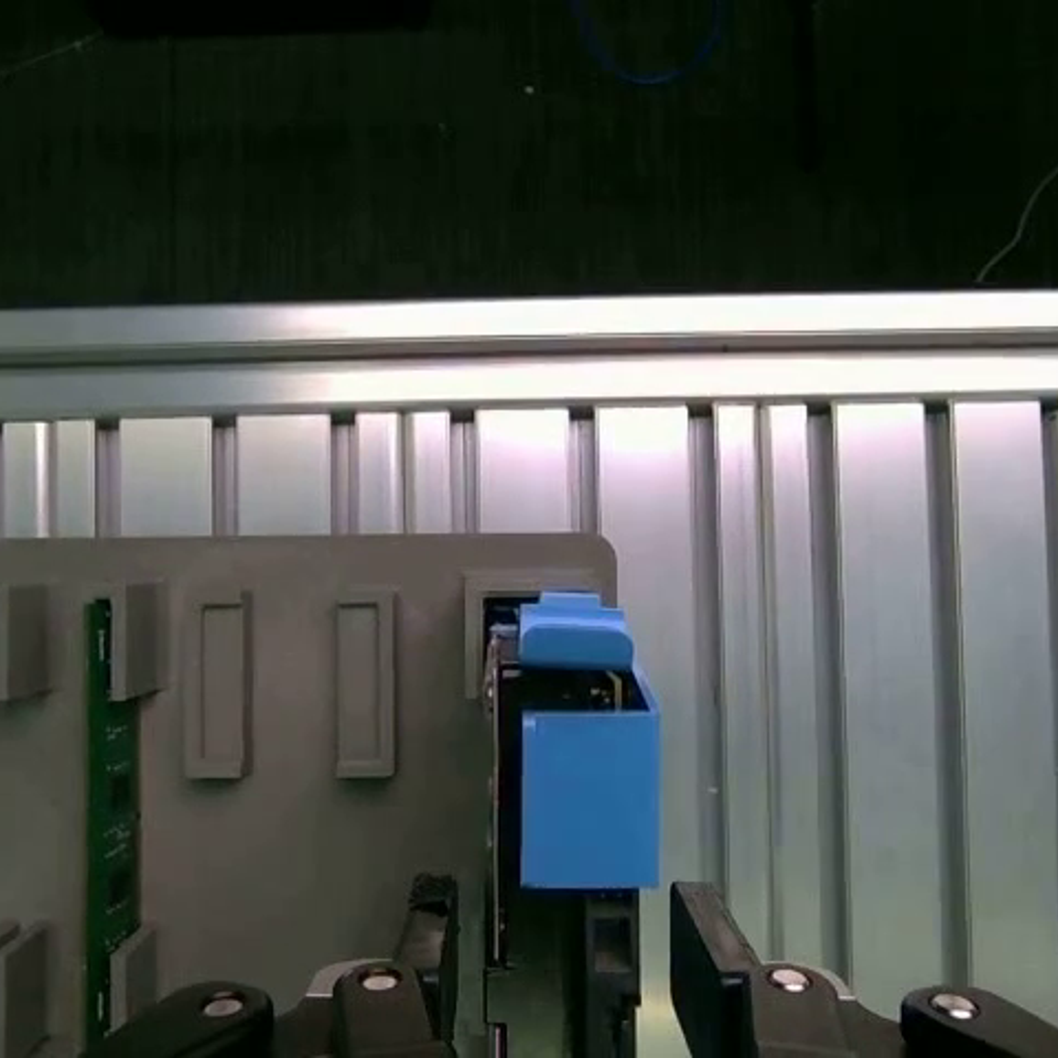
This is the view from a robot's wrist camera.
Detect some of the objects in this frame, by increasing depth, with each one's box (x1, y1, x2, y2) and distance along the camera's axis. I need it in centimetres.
1. blue and black module: [485, 593, 659, 1058], 13.0 cm
2. green circuit board: [84, 602, 141, 1045], 26.0 cm

